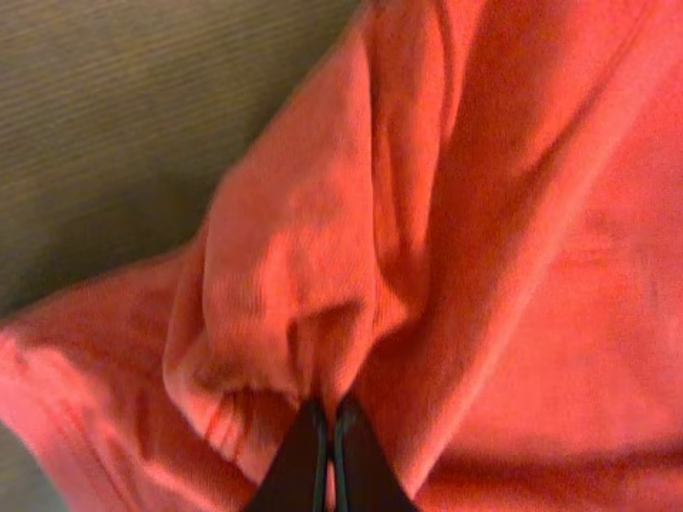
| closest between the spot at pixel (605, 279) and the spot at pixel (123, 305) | the spot at pixel (123, 305) |
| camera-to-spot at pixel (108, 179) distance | 16.4 centimetres |
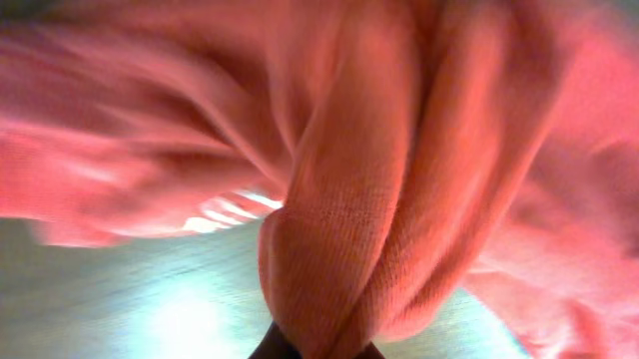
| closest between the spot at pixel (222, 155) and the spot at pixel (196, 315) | the spot at pixel (222, 155) |
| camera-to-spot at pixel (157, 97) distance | 16.6 centimetres |
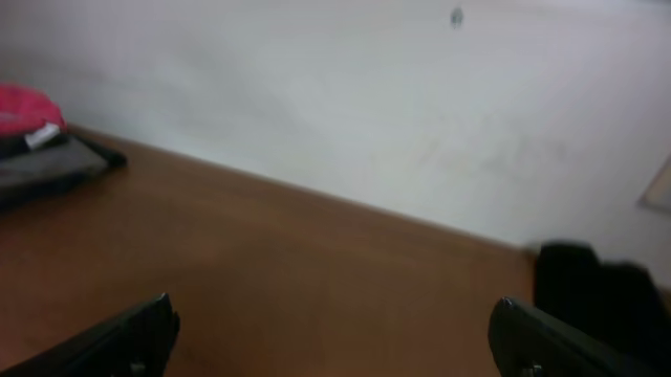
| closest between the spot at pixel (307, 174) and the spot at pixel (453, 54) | the spot at pixel (453, 54) |
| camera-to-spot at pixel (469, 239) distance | 59.3 centimetres |
